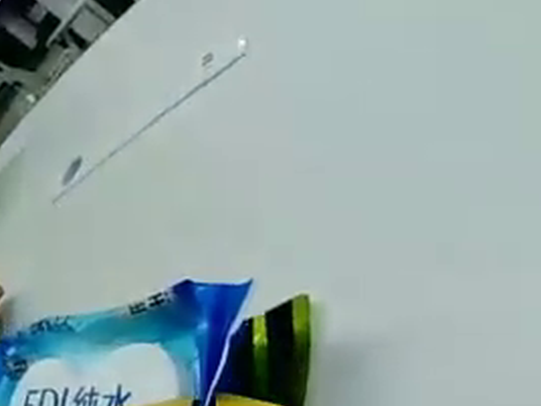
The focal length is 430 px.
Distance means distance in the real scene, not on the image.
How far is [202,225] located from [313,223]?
79 mm

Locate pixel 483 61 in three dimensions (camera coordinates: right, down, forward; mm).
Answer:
(107, -69, 184)

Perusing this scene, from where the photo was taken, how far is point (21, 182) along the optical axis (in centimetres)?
63.5

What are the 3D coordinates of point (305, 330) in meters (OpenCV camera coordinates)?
(0.015, 0.049, 0.160)

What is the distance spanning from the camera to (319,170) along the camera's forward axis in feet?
0.705

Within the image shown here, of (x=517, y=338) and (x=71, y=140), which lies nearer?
(x=517, y=338)

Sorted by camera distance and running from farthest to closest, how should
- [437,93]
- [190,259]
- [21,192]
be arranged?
[21,192], [190,259], [437,93]

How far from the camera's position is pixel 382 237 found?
17.0 centimetres

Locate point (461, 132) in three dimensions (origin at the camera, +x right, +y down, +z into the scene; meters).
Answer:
(0.085, -0.031, 0.173)

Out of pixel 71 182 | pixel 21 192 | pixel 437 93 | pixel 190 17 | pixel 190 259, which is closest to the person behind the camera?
pixel 437 93

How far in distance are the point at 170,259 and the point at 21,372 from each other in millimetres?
111

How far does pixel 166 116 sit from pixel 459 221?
11.33 inches

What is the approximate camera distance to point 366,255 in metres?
0.171

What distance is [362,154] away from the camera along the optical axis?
20.3 centimetres

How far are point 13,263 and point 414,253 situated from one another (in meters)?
0.465

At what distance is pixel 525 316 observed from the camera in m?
0.118

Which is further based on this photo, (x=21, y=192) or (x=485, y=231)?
(x=21, y=192)

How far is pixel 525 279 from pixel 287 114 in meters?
0.174

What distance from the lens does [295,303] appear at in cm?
17.0

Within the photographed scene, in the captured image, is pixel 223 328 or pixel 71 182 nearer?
pixel 223 328

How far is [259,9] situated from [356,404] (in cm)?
35.8

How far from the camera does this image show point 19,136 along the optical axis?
0.944 metres

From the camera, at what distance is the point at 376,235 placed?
0.173 metres
